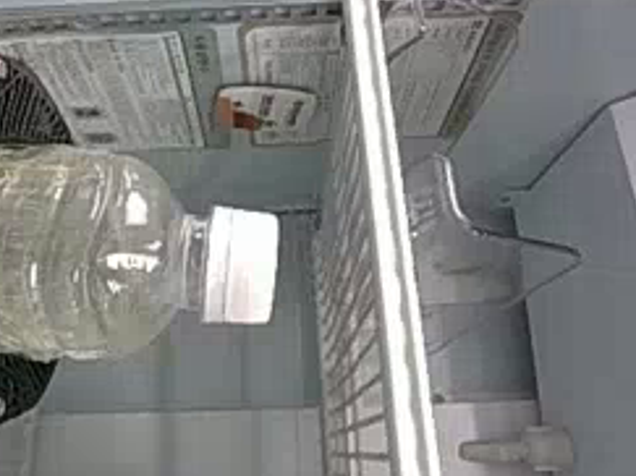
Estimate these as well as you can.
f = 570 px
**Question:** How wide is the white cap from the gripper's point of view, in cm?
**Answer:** It measures about 1.8cm.

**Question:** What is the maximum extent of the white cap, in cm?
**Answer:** Roughly 3.0cm at its longest.

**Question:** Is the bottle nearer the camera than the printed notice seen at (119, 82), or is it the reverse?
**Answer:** The bottle, it seems.

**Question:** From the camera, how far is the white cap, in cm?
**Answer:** Around 14.8cm.

